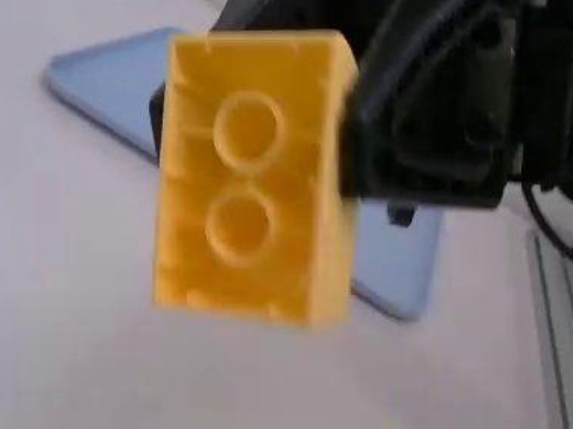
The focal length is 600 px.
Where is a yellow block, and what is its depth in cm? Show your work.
Pixel: (257, 227)
Opposite edges: (250, 315), (267, 32)
Size in the image = √((267 - 250)² + (315 - 32)²) = 284 px
True size ≈ 4.7 cm
Depth = focal length × true size / size in the image = 600 × 4.7 / 284 = 9.9 cm
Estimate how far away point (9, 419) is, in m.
0.276
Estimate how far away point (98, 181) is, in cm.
43.4
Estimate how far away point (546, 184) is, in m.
0.174
